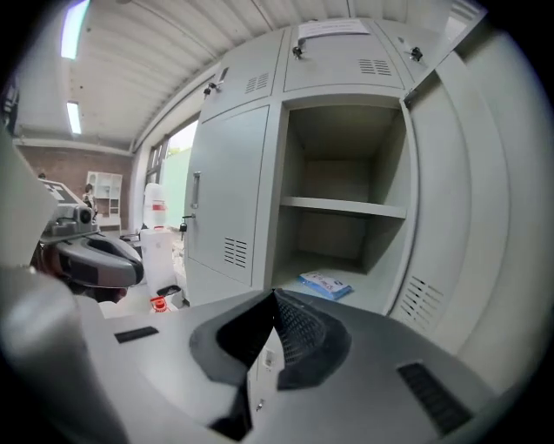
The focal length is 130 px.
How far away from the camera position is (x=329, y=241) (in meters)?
0.589

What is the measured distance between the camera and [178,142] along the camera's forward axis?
1774 millimetres

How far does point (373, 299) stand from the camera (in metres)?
0.243

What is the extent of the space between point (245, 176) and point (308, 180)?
0.407m

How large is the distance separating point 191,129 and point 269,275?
2.470m

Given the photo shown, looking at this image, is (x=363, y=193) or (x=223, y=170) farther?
(x=363, y=193)

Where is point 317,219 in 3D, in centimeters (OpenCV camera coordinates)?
(19.0, -1.0, 60.8)

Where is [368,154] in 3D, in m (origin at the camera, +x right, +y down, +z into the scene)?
(0.360, -0.267, 0.425)

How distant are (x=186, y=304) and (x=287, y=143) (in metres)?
1.718

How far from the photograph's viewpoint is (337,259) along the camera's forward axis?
0.546 metres

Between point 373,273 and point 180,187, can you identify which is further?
point 180,187

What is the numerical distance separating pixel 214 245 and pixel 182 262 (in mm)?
1471

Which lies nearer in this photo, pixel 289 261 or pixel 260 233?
pixel 260 233

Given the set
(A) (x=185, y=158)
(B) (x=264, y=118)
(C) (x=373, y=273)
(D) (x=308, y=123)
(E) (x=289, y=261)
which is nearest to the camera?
(B) (x=264, y=118)

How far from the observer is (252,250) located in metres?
0.271

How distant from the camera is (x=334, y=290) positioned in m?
0.260

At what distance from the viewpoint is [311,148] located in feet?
1.468

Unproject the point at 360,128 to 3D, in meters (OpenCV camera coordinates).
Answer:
(0.225, -0.253, 0.276)

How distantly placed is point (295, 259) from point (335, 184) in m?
0.375

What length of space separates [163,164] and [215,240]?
287.6cm

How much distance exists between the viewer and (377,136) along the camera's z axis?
0.968 feet

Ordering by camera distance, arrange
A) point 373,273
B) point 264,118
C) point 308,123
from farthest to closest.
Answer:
point 373,273, point 308,123, point 264,118

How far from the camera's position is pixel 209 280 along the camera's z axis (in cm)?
34.1
